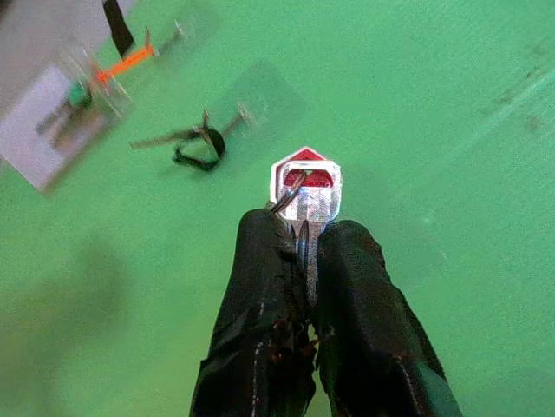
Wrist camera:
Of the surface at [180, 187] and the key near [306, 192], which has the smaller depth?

the key near [306, 192]

